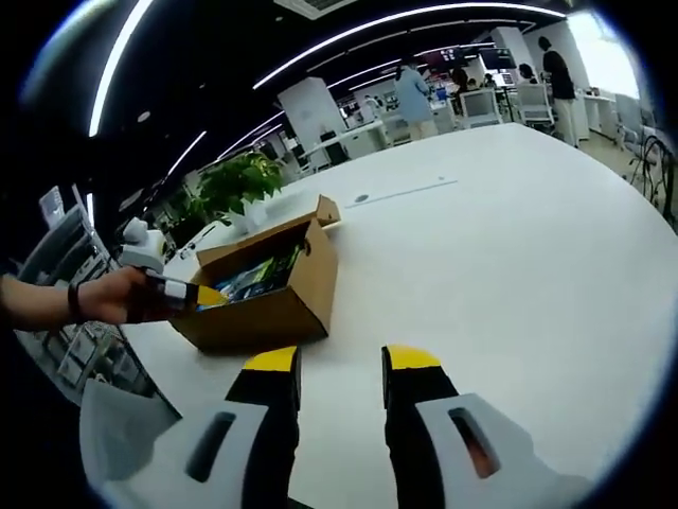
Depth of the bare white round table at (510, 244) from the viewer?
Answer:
23.3cm.
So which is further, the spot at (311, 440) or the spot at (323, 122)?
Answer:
The spot at (323, 122).
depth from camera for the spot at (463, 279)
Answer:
23.3cm.
